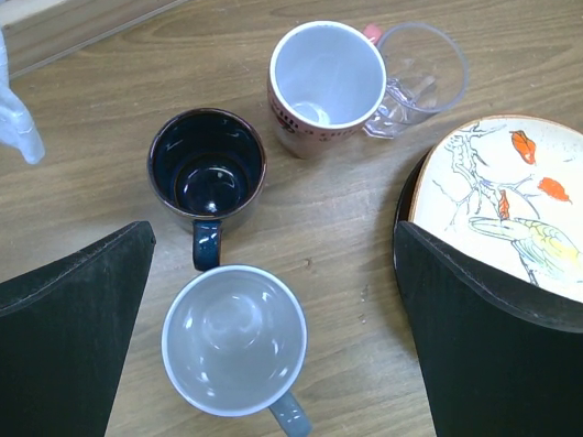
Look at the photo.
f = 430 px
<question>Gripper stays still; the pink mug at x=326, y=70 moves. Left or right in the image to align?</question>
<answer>Left</answer>
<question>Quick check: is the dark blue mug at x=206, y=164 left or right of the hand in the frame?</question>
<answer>Left</answer>
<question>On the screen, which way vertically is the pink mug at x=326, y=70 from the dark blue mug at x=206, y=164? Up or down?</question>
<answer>Up</answer>
